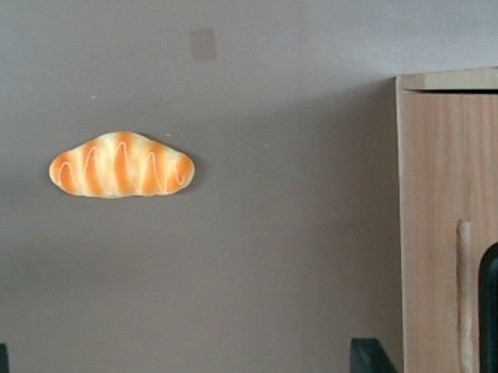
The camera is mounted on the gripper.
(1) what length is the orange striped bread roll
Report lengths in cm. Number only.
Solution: 13.3
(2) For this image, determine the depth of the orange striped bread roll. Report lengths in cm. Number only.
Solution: 53.3
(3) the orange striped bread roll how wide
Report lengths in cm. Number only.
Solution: 6.0
